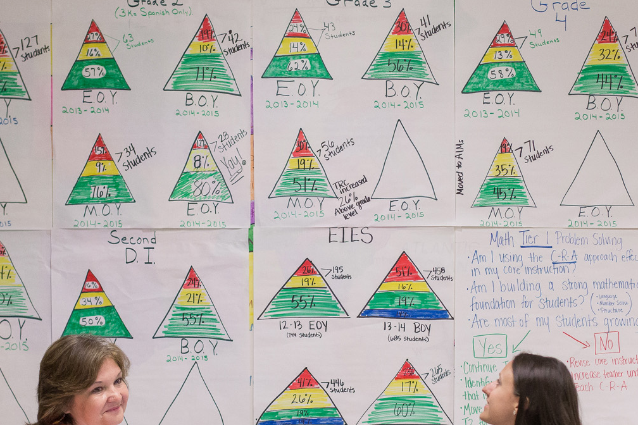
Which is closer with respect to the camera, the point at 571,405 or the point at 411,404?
the point at 571,405

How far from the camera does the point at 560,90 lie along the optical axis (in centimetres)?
380

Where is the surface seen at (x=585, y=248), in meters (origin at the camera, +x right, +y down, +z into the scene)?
(1.07, 0.15, 3.73)

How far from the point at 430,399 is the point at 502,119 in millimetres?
1166

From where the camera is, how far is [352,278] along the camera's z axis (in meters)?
3.76

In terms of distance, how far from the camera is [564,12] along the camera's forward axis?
3.82 metres

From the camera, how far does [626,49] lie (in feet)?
12.5

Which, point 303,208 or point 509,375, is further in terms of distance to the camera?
point 303,208

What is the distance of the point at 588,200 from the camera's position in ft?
12.3

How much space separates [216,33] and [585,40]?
4.91ft

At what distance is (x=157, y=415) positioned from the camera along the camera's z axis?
147 inches

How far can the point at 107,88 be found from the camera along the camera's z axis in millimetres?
3854

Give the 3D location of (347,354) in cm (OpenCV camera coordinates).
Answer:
(12, 58, 374)

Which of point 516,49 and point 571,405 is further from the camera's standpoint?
point 516,49

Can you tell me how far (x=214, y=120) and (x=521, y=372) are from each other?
5.36 ft

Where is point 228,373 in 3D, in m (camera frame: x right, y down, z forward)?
(-0.37, 0.66, 3.74)

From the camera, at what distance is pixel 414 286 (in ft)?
12.3

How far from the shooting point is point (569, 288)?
12.2 ft

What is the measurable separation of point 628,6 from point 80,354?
2561 millimetres

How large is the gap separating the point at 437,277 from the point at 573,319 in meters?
0.57

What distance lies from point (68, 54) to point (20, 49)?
0.20m
